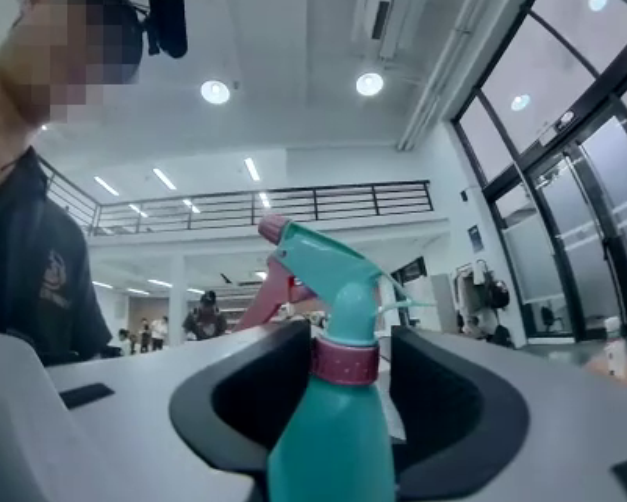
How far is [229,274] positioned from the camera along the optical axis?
5019 mm

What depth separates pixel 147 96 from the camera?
352.4 centimetres

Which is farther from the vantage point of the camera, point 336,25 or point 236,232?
point 236,232

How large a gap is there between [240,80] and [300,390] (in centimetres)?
476.9

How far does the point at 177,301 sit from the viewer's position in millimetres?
3984

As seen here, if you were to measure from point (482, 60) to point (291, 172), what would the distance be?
3.799 metres

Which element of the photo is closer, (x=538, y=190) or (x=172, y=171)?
(x=538, y=190)

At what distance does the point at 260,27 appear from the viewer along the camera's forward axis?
266.6 centimetres

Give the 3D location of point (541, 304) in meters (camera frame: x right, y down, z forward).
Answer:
(3.066, 0.882, 2.380)

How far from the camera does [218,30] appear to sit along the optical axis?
2.646m

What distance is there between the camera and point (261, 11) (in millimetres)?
2429

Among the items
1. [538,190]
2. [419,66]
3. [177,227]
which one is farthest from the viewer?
[177,227]

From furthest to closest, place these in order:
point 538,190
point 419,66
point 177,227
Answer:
point 177,227
point 419,66
point 538,190

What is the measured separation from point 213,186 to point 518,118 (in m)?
5.380

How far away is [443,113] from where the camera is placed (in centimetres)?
330.1

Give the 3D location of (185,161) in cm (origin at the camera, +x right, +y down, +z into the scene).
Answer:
(-268.3, -172.7, 442.3)

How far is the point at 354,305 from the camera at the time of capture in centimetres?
10.3

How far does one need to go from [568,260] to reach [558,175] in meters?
1.064

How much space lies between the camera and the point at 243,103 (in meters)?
3.979

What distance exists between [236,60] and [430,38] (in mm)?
3319

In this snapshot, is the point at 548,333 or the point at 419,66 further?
the point at 419,66

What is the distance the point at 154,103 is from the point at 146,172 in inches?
58.34

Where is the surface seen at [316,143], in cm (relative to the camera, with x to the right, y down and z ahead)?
(2.1, -209.5, 430.1)
